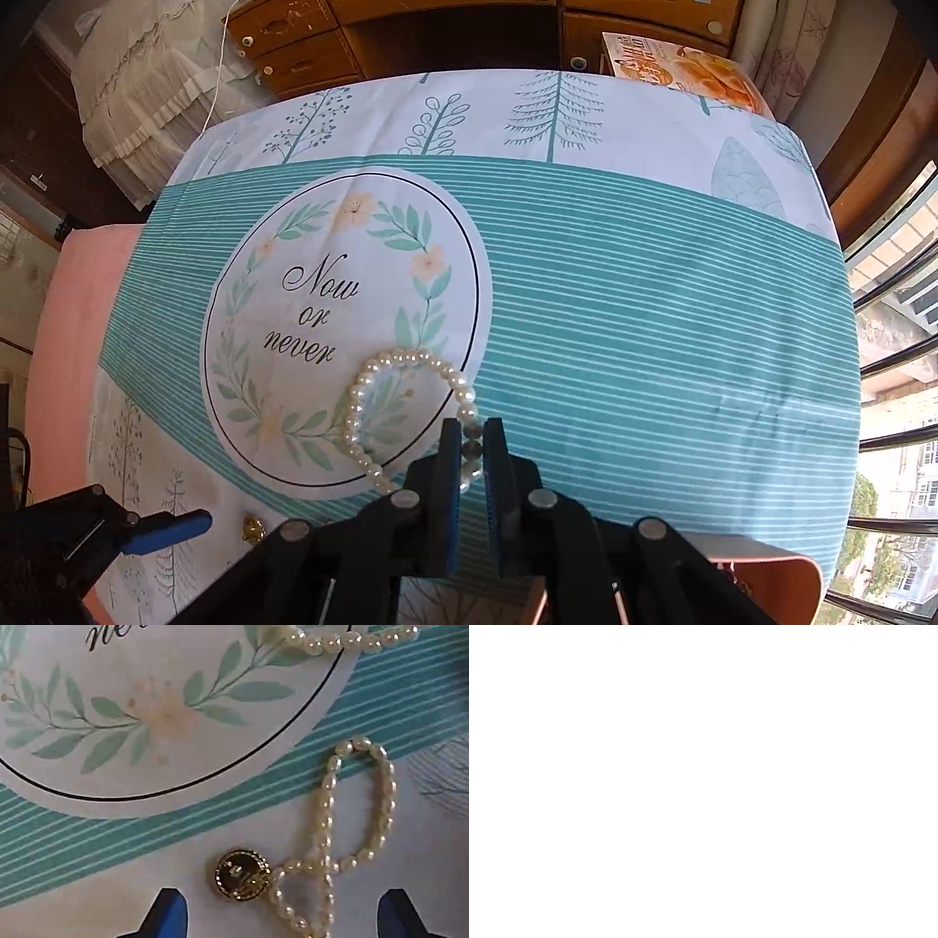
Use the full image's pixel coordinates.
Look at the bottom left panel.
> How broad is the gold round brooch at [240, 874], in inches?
approximately 0.8 in
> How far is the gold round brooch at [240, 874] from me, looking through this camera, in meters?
approximately 0.141 m
